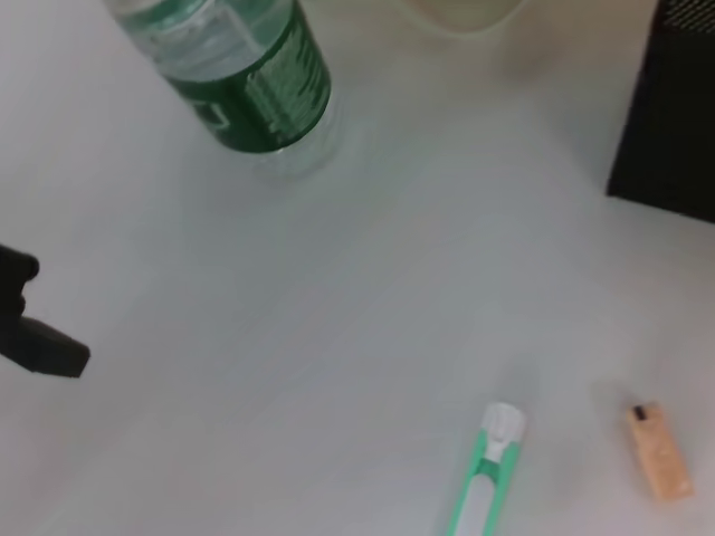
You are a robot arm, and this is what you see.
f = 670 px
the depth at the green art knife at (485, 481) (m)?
0.240 meters

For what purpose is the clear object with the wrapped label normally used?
It is normally used to hold liquid for drinking.

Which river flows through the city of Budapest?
The Danube flows through Budapest.

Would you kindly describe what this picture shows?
The picture shows a pale surface holding a clear bottle with a green label, a green and white handheld item, a small tan block with a dark mark, and a black object at the right, with part of a pale rounded item at the top and a dark gripper part at the left edge.

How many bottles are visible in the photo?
One bottle.

